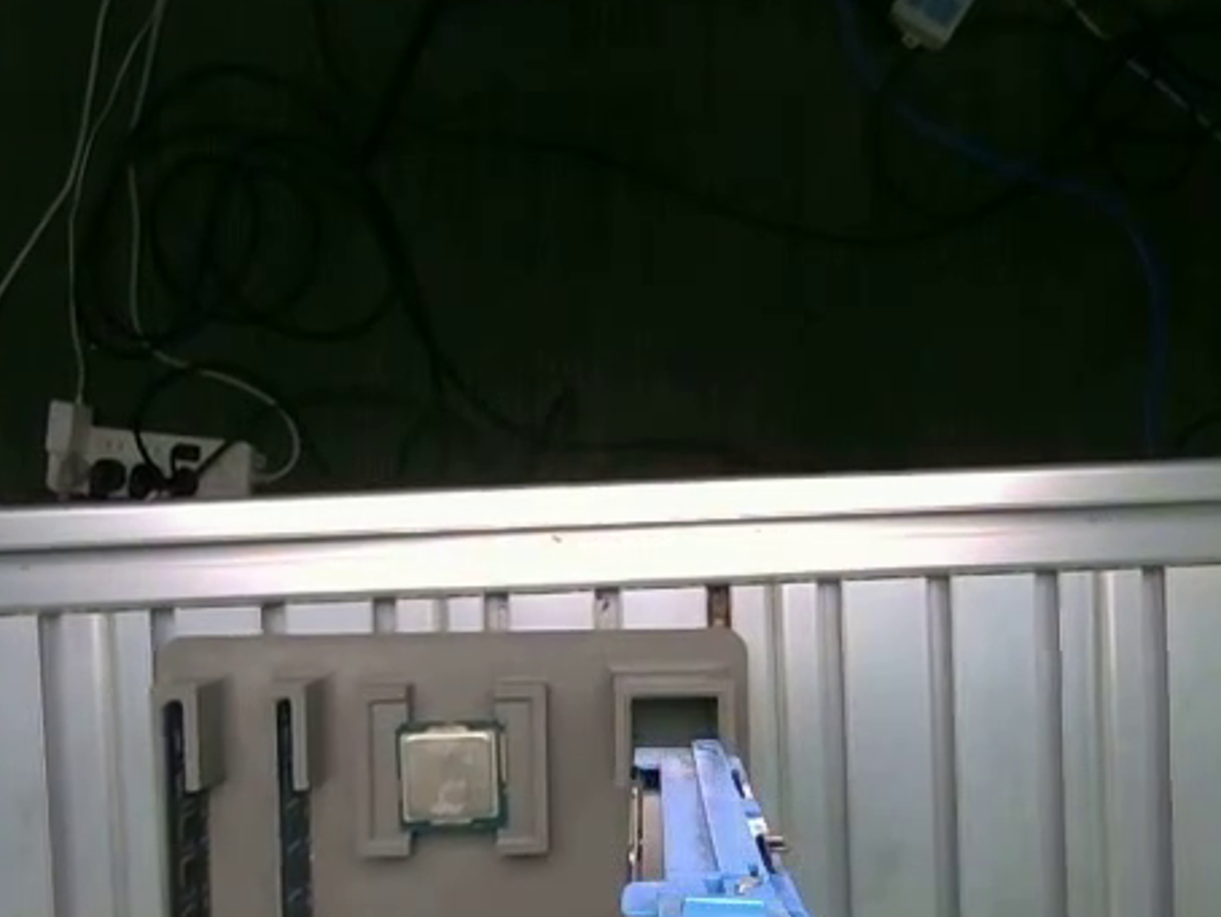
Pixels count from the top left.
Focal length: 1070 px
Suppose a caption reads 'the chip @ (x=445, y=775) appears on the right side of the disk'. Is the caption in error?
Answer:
yes
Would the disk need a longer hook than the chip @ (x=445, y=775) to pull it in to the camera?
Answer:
no
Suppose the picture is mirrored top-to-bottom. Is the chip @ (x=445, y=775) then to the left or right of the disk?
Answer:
left
